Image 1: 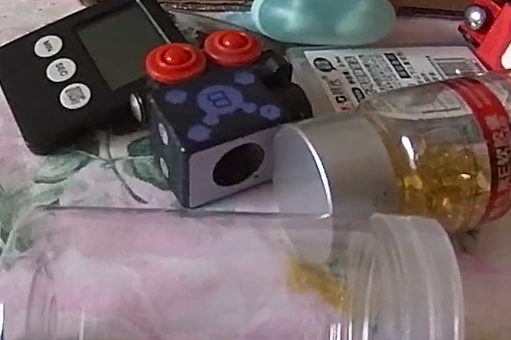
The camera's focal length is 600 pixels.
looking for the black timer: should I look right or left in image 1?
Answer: Left
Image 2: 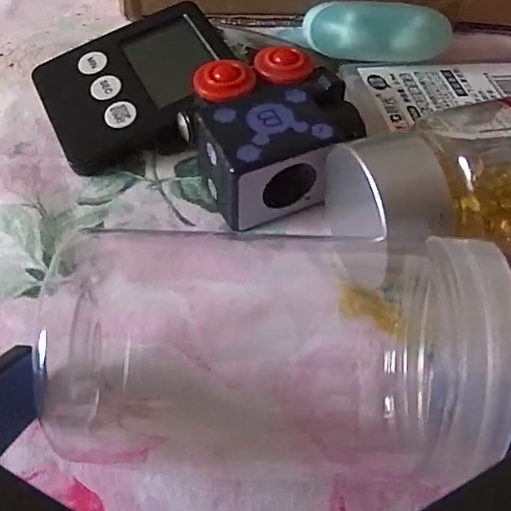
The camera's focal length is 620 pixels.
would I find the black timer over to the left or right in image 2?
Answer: Left
